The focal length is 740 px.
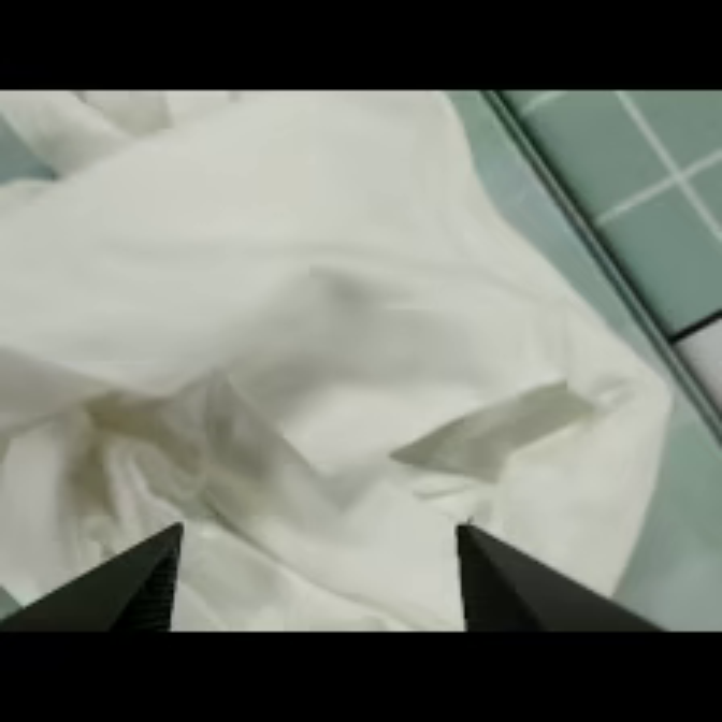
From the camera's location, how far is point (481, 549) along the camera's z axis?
17.6 centimetres

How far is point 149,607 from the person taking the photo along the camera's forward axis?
167mm

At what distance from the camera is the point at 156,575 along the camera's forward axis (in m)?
0.169

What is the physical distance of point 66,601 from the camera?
143mm

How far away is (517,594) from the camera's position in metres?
0.154

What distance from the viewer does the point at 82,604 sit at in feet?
0.463

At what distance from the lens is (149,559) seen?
0.168m
